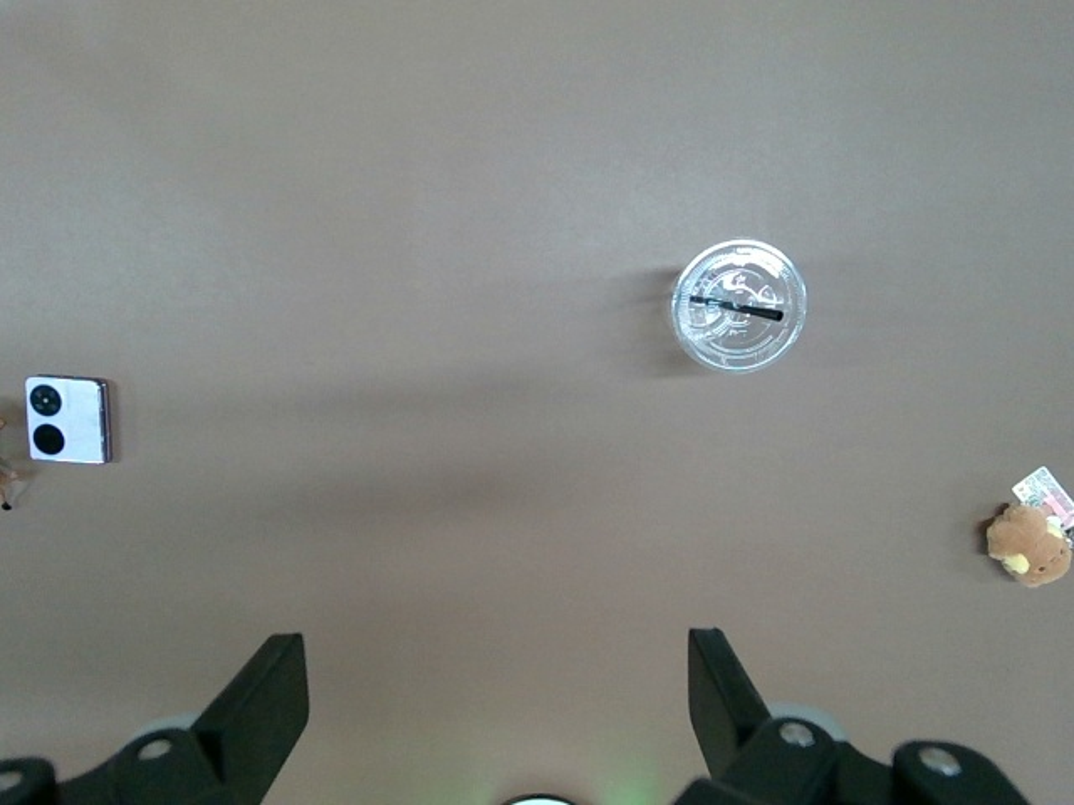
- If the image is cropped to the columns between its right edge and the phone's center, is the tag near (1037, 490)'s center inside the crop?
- Yes.
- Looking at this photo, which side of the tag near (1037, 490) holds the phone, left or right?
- Left.
